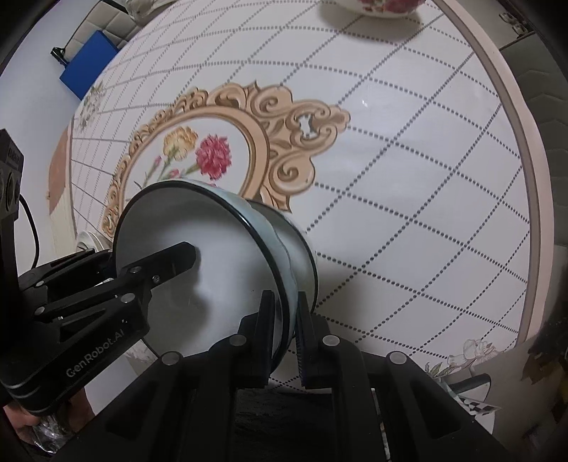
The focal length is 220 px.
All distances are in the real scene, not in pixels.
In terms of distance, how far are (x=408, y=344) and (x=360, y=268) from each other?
9.2cm

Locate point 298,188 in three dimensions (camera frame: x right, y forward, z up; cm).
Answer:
(1.0, 16.7, 4.0)

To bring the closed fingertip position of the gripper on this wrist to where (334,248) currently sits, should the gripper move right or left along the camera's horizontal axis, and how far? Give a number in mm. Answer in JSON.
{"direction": "right", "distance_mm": 38}

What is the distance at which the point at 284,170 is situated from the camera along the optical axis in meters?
0.17

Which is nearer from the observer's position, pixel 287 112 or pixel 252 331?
pixel 252 331

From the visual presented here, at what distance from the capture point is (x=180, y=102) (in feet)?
0.60

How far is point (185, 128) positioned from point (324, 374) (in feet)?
0.78

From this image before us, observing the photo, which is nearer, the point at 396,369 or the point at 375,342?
the point at 396,369

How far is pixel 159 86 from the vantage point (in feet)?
0.62

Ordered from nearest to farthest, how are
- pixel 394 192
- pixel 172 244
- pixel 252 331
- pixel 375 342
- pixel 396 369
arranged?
pixel 396 369, pixel 252 331, pixel 172 244, pixel 394 192, pixel 375 342

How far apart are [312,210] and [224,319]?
10.4 centimetres

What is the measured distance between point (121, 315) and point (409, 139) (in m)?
0.20

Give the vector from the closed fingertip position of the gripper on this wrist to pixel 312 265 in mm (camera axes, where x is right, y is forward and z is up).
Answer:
(21, 43, 16)

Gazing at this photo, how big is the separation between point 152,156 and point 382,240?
259 millimetres

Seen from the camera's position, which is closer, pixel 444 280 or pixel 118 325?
pixel 118 325

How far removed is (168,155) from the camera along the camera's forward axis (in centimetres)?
19.9

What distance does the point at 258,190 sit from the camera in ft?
0.58

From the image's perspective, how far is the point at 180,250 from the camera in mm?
115

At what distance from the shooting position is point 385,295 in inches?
6.26

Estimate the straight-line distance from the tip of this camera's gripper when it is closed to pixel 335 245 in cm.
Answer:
6.2

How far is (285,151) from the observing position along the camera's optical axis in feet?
0.54

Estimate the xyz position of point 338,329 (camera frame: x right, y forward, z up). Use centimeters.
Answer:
(4.7, 17.7, -8.0)

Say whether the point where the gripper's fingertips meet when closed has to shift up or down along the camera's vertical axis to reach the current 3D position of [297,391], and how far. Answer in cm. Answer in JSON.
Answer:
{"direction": "down", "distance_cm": 13.9}

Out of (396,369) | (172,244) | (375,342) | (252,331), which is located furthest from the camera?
(375,342)

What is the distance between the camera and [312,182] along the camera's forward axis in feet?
0.53

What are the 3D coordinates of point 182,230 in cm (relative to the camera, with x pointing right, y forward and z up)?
(-6.2, 12.0, 0.6)

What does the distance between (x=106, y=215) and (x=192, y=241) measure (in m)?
0.28
